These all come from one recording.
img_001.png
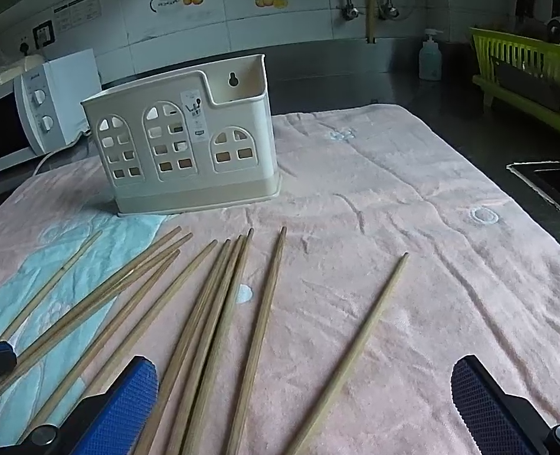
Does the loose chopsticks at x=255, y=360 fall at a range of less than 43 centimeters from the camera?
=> yes
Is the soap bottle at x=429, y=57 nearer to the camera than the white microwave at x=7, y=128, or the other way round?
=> the white microwave
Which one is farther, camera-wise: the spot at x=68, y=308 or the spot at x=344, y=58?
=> the spot at x=344, y=58
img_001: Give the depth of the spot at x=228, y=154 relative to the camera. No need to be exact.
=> around 35 centimeters
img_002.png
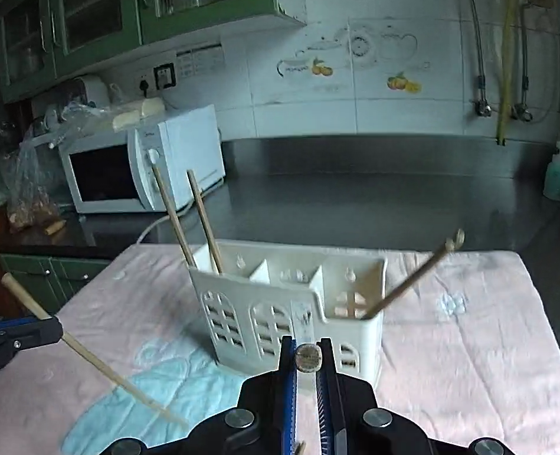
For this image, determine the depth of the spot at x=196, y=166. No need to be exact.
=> around 102 centimeters
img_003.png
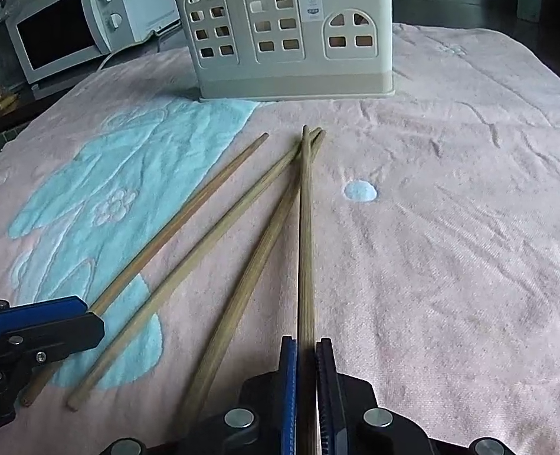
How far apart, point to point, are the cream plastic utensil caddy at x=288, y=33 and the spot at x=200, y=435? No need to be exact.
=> around 30 centimeters
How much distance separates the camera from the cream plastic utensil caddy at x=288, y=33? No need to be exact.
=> around 28 centimeters
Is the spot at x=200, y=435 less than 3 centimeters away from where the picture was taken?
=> no
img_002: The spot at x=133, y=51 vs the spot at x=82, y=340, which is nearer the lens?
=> the spot at x=82, y=340
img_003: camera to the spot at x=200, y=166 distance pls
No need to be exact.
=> around 26 centimeters
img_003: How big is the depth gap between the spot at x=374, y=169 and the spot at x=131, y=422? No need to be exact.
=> around 9 centimeters
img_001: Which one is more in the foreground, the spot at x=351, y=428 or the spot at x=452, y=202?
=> the spot at x=351, y=428
